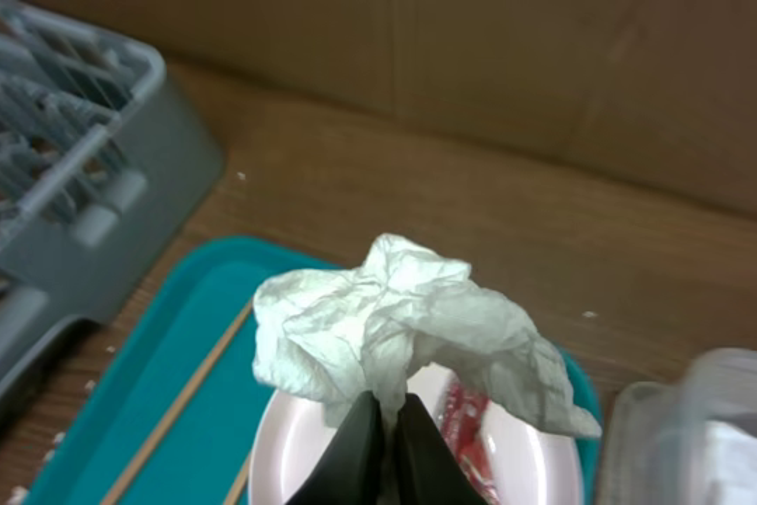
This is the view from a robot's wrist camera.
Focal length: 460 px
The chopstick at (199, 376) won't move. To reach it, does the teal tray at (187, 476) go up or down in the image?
up
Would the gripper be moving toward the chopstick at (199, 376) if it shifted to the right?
no
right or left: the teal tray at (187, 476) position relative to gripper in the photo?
left
